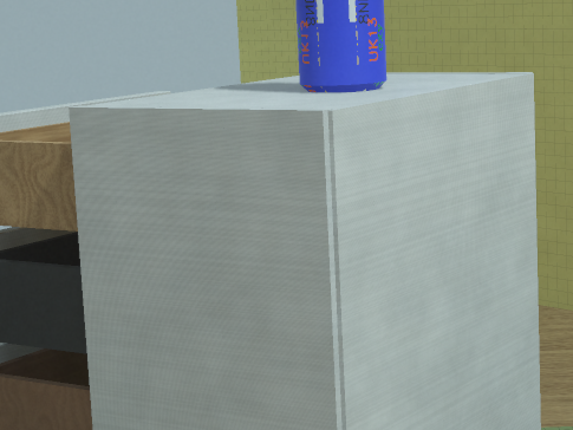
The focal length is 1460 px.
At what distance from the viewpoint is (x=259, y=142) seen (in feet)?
3.209

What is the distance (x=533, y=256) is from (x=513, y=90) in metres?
0.146

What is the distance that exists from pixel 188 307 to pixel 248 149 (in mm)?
129

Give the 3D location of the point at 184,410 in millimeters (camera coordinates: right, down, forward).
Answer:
(-73, 141, 1053)

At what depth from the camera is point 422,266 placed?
41.70 inches

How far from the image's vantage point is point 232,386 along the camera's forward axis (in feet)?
3.362

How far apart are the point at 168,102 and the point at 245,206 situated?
130 millimetres

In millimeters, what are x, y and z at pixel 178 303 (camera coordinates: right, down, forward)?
(-76, 63, 1040)

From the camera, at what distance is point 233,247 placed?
3.296 ft

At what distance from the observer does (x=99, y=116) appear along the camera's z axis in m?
1.054

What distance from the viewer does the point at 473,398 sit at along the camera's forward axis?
113.8 cm

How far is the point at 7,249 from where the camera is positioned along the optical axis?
1.216 metres

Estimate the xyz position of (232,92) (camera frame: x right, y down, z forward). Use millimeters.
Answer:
(-42, -95, 1144)

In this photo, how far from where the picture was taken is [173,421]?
1061 mm

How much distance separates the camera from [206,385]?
40.87 inches
